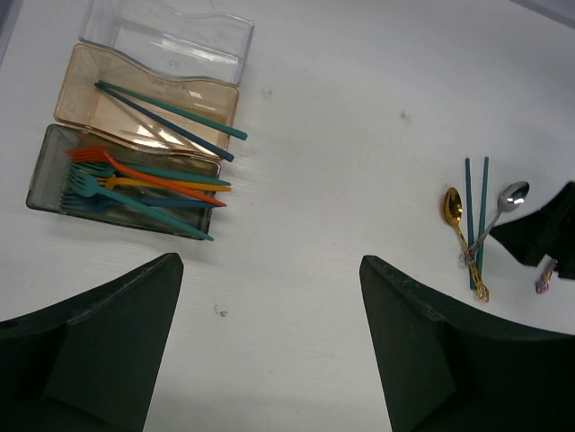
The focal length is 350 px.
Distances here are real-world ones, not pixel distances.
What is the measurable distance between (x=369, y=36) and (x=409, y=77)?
0.263ft

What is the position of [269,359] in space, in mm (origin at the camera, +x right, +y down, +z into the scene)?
(-16, 158, 402)

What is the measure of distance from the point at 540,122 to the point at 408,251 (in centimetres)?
32.1

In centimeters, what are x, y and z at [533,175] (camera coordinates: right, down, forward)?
(38.1, -6.9, 53.1)

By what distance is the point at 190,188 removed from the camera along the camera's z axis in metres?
0.34

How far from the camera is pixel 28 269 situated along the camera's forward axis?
1.159 ft

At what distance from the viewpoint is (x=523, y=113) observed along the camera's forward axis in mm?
541

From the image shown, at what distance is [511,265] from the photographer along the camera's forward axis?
0.50 m

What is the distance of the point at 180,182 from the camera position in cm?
34.7

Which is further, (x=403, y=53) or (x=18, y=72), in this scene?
(x=403, y=53)

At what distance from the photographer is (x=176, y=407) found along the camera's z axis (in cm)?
37.2

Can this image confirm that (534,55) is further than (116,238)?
Yes

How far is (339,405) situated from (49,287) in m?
0.35

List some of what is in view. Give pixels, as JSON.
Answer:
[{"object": "clear divided plastic box", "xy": [162, 36]}]

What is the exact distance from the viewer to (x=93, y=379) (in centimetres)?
8.3

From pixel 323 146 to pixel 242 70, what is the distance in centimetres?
13.4

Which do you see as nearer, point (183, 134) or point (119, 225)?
point (183, 134)

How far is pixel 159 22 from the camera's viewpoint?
41.4cm
